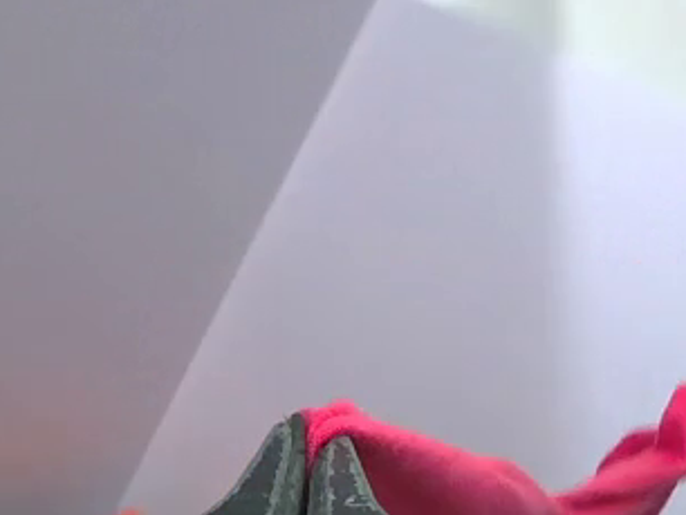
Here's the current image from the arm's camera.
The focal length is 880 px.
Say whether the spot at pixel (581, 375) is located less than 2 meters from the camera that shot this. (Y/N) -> Y
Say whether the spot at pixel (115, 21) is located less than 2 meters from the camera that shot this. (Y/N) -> Y
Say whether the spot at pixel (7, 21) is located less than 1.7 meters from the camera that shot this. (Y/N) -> Y
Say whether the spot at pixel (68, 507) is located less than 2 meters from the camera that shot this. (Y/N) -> Y
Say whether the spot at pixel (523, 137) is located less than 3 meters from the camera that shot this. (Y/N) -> Y
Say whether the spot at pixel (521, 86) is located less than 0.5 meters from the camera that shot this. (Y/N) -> N
